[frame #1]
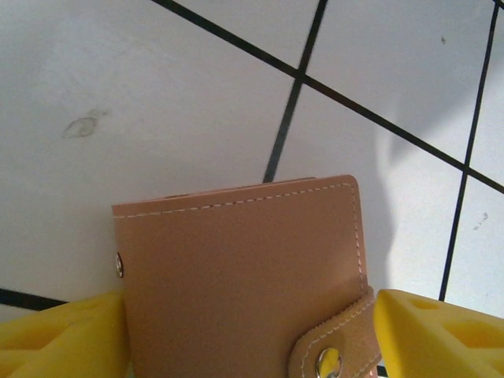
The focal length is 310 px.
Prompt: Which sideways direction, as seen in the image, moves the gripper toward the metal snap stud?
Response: right

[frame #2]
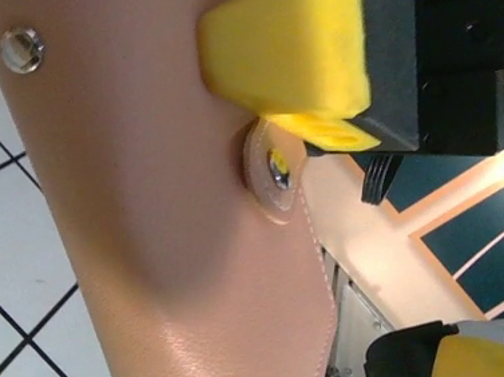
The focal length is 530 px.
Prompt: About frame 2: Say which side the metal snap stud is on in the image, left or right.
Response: left

